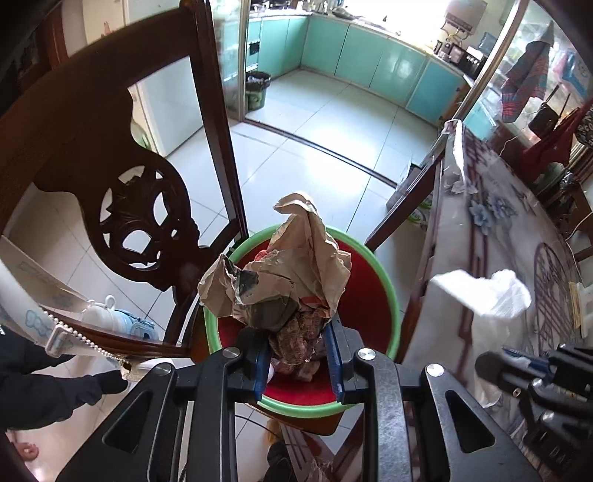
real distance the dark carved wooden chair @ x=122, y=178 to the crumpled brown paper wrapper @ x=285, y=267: 24.5 cm
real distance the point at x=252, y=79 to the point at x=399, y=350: 184.5 cm
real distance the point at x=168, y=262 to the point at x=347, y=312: 31.7 cm
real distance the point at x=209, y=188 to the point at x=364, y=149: 108.1 cm
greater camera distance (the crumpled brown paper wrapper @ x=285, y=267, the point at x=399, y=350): the point at x=399, y=350
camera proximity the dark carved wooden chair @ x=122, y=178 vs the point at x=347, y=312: the dark carved wooden chair @ x=122, y=178
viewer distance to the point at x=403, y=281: 106.7 cm
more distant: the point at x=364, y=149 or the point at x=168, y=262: the point at x=364, y=149
